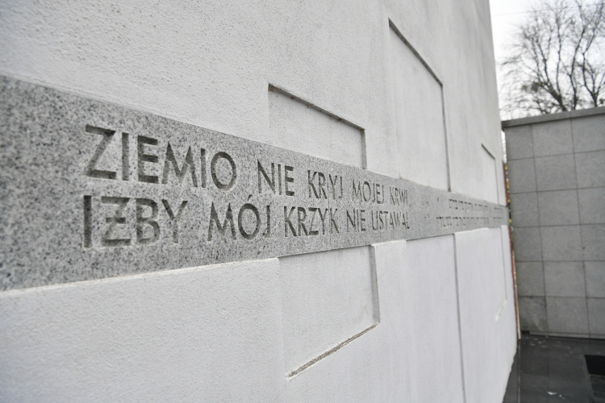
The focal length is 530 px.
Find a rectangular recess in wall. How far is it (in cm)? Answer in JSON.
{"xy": [418, 116], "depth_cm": 338.5}
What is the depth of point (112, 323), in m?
1.71
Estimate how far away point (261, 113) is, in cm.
206.3
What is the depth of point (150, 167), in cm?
177.7
